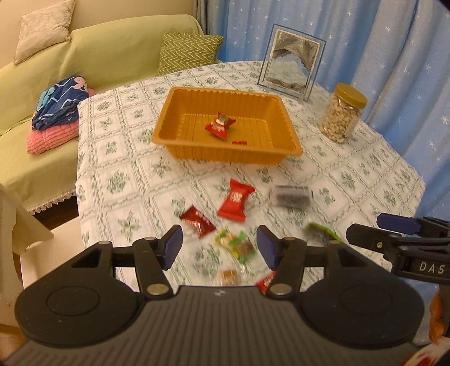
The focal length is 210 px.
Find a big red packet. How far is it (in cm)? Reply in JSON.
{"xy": [235, 199], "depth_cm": 32.9}
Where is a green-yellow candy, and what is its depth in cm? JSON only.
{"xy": [236, 245], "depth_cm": 28.5}
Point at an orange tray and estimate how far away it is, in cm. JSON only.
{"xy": [180, 124], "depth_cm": 47.6}
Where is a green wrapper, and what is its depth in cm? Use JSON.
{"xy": [325, 230], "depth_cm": 29.4}
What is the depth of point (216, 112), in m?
0.504
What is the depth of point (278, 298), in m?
0.056
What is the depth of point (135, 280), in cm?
25.2
